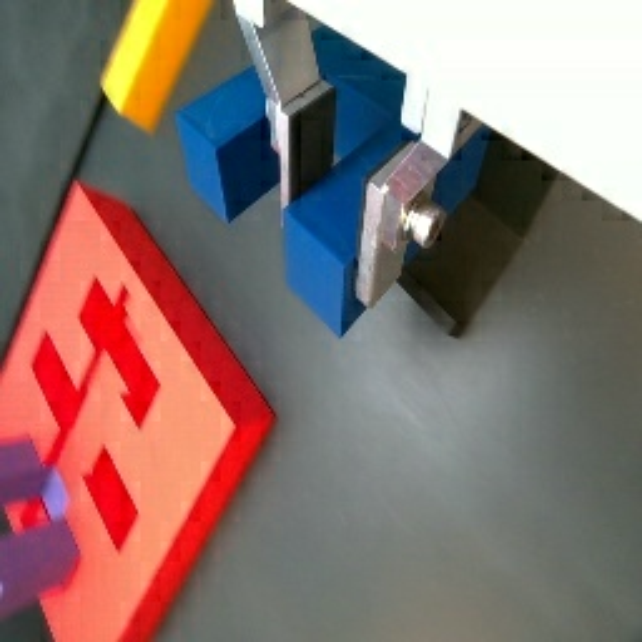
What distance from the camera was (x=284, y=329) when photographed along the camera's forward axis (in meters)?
0.30

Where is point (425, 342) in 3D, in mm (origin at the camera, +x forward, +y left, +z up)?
(256, -73, -9)

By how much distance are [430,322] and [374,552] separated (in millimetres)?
122

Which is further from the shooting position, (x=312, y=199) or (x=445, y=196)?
(x=445, y=196)

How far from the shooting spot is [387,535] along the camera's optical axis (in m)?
0.26

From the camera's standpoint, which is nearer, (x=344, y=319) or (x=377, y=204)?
(x=377, y=204)

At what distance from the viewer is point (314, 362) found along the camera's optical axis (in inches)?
11.45

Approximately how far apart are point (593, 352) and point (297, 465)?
0.643ft

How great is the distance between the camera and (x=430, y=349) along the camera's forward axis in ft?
0.84

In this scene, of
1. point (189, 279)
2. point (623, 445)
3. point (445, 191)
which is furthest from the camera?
point (189, 279)

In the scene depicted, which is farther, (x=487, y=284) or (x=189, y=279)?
(x=189, y=279)

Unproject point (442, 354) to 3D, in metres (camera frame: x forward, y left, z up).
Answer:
(0.251, -0.083, -0.015)

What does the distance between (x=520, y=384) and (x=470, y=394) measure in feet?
0.09

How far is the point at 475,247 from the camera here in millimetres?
239

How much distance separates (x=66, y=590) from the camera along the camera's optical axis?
32.3 centimetres

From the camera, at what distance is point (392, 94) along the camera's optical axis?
0.19 meters

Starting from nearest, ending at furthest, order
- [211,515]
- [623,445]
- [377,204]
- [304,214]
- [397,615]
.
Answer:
1. [377,204]
2. [304,214]
3. [623,445]
4. [397,615]
5. [211,515]

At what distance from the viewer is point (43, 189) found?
0.42m

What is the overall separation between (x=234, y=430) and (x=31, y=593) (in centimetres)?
19.6

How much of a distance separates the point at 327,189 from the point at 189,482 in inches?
7.46

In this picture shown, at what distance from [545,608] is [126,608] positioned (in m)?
0.28

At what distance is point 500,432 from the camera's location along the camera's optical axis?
23.4 cm

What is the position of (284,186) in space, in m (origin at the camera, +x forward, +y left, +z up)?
(0.155, 0.011, 0.041)
